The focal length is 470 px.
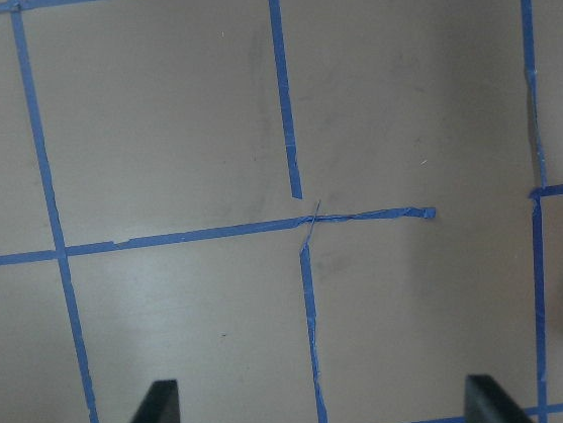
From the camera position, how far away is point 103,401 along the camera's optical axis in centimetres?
49.7

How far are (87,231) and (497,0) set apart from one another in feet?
1.491

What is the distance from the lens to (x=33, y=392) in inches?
19.52

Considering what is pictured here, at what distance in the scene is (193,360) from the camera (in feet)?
1.612

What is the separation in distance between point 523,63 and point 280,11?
0.237 metres

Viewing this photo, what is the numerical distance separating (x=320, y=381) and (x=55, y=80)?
0.402m

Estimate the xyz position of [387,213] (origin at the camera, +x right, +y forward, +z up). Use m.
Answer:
(0.106, 0.470, -0.002)

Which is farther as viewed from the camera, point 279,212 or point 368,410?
point 368,410

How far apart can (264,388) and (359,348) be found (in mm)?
109

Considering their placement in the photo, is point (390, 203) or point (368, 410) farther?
point (368, 410)

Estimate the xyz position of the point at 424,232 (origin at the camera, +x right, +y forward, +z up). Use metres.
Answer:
(0.144, 0.473, -0.021)

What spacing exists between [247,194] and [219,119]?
0.077m

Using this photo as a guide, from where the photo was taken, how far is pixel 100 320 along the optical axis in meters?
0.485

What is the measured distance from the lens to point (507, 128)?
1.503 feet

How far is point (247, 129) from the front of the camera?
458 mm

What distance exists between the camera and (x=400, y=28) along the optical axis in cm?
44.5

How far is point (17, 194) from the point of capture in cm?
46.6

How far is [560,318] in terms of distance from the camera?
48.6cm

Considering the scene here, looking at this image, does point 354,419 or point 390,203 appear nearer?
point 390,203

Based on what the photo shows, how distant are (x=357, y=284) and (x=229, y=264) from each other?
132 mm

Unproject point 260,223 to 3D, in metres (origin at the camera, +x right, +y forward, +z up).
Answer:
(-0.021, 0.471, -0.012)
